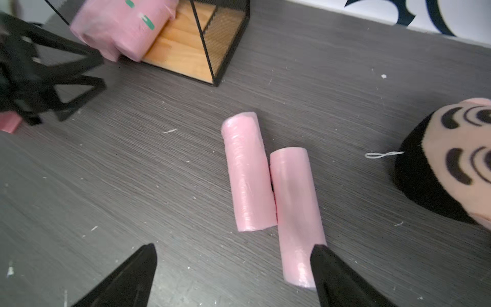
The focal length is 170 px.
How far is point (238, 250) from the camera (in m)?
0.224
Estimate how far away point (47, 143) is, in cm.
30.8
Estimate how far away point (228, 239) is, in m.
0.229
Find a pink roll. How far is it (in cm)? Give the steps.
Pixel: (253, 197)
Endpoints: (239, 113), (258, 229)
Span in the image = √((258 - 239)² + (229 - 113)²) = 118 px
Physical span ≈ 13.5 cm
Distance from the camera = focal length · physical span / span in the image = 170 · 13.5 / 118 = 19.4 cm
